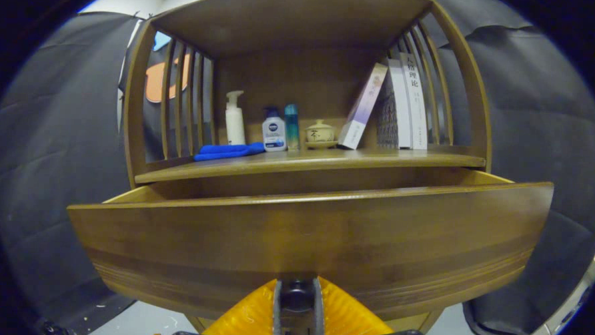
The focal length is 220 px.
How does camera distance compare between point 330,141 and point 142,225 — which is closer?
point 142,225

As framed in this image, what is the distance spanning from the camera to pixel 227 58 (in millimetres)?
569

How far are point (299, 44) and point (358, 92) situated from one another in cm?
23.8

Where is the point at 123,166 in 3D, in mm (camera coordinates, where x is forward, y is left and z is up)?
(859, 919, 52)

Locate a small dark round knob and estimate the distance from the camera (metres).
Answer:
[297, 294], 0.114 metres

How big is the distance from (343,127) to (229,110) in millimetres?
304

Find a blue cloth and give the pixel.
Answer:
[228, 151]

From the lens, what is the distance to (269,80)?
1.903 feet

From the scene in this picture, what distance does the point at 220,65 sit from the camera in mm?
578

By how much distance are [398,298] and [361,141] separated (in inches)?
19.99

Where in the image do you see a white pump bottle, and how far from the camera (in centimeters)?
[235,119], 53.1 centimeters

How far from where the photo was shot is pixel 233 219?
136mm

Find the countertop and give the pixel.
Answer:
[401,159]

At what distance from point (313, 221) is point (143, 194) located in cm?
27.5

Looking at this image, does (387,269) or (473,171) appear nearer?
(387,269)

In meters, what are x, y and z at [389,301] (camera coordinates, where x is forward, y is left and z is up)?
(0.128, -0.076, -0.121)

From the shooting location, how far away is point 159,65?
0.857 m

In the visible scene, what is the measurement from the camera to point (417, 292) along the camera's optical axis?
4.93 inches

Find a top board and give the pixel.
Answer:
(295, 17)

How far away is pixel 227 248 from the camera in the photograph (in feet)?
0.453

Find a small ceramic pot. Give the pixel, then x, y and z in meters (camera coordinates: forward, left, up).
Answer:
(320, 133), at (0.514, -0.055, 0.094)

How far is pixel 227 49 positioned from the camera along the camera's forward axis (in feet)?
1.676

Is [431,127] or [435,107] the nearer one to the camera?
[435,107]
